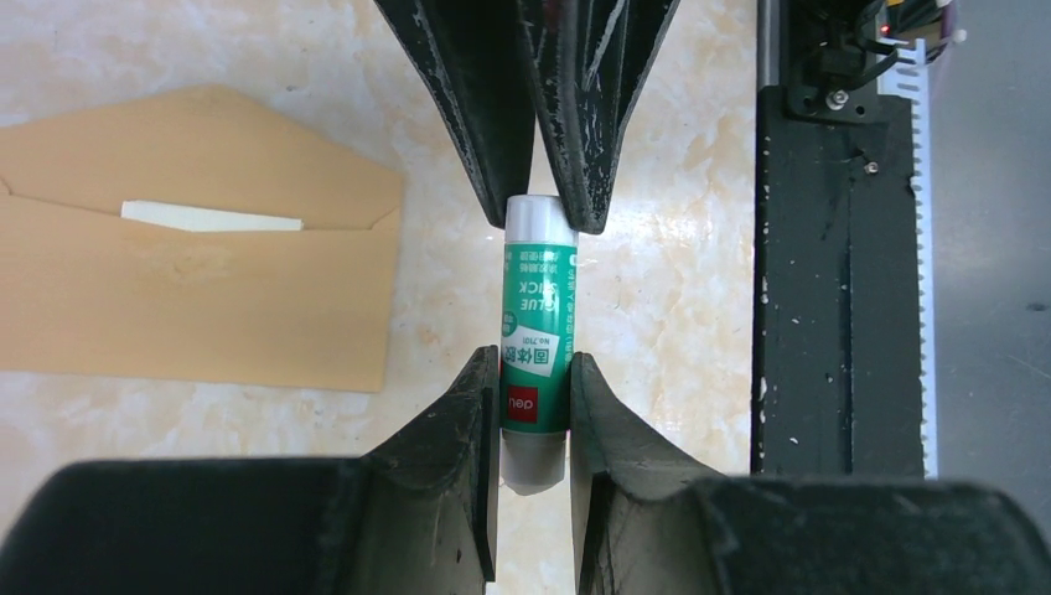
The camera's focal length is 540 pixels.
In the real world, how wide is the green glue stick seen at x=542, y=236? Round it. 2 cm
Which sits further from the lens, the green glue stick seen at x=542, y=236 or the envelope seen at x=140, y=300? The envelope is deeper.
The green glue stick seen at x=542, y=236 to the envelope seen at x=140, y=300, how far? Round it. About 27 cm apart.
